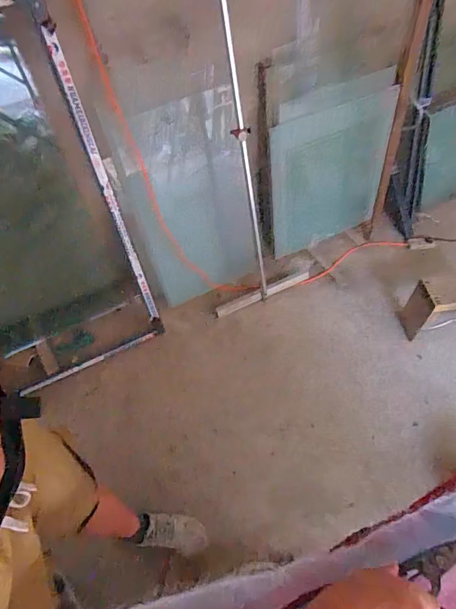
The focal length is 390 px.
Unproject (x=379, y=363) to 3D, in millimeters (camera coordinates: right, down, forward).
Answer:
(607, 246, 1560)

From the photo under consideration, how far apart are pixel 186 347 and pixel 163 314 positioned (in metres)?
0.188

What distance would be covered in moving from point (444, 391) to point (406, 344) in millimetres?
224

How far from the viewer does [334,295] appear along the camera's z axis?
5.616 ft

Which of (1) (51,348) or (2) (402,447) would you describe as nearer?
(2) (402,447)

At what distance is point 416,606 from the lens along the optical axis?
0.362m

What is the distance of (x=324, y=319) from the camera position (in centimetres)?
167.4

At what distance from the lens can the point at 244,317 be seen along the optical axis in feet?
5.577

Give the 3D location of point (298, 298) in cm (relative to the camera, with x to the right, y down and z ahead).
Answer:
(30.9, -1.6, 172.6)

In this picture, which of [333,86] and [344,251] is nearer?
[333,86]

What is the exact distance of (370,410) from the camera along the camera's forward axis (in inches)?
57.62

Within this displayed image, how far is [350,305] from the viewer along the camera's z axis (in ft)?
5.527

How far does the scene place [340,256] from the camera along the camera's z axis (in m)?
1.738

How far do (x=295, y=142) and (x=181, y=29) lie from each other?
758mm

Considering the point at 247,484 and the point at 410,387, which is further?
the point at 410,387

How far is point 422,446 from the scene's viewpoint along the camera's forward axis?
4.406 ft

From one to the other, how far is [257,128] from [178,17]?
20.30 inches

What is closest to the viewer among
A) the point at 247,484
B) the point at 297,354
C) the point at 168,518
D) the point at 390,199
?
the point at 168,518

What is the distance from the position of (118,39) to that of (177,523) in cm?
149.7

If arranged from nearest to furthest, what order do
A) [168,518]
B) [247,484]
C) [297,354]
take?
[168,518], [247,484], [297,354]

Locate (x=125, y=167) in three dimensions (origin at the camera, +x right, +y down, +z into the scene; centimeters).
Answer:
(-37.7, -49.4, 146.0)

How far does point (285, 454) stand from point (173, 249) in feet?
3.099

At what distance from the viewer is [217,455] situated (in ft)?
4.597
